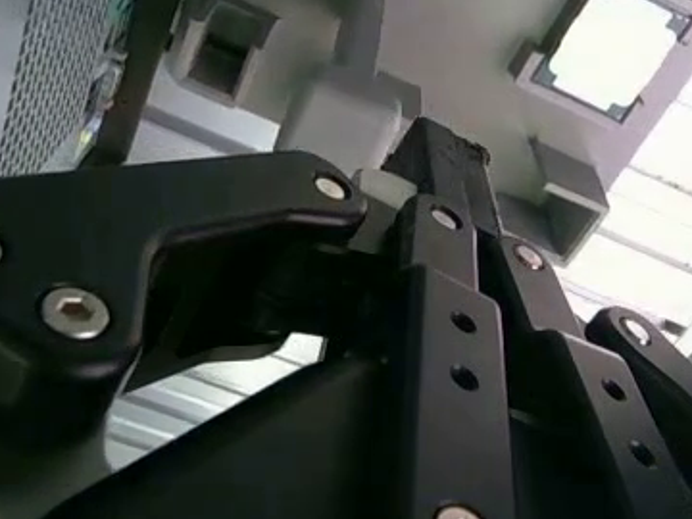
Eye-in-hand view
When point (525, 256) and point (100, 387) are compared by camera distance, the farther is point (525, 256).
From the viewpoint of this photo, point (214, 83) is 31.2 cm away.
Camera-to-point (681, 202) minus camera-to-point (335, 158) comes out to 16.7 cm.
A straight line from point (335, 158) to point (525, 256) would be 9.2 cm long.
